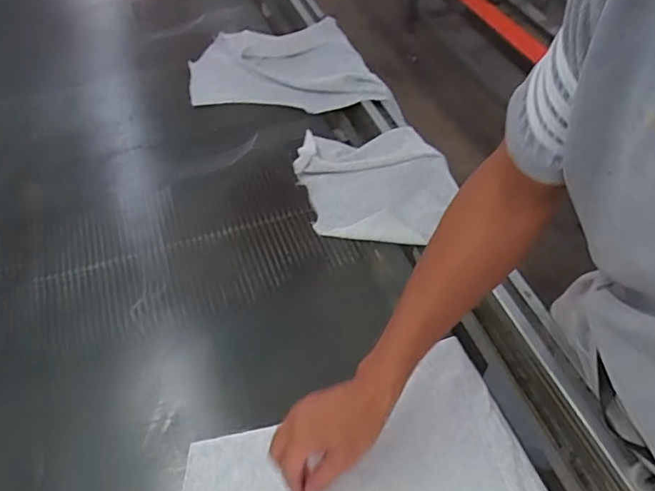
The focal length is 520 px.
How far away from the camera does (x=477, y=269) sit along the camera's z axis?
49.5 centimetres

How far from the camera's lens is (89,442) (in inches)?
22.96

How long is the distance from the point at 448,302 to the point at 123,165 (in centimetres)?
63.2

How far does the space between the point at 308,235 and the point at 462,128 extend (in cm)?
153.8

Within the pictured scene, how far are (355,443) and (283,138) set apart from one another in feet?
1.898

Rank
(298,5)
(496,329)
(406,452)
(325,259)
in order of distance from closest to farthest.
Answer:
(406,452)
(496,329)
(325,259)
(298,5)

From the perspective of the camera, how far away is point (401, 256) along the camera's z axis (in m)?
0.773

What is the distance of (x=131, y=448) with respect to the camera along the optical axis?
59.1 centimetres

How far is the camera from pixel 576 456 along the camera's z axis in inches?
23.79

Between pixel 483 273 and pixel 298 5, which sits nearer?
pixel 483 273

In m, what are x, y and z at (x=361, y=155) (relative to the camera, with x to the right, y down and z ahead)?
(0.057, -0.150, 0.866)

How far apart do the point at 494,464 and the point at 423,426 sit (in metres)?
0.084

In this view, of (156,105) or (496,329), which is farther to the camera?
(156,105)

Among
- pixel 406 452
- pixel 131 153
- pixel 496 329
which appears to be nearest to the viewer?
pixel 406 452

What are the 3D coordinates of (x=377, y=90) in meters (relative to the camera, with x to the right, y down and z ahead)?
(0.091, -0.287, 0.955)

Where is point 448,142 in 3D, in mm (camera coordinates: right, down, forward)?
(492, -421, 2124)

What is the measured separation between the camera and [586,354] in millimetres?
591

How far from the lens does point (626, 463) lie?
57.4 centimetres

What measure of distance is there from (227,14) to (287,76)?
0.354m

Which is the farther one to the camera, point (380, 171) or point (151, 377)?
point (380, 171)

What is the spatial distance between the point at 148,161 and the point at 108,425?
467mm

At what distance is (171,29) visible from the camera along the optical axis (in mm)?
1114

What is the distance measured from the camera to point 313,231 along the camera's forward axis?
79.5 cm
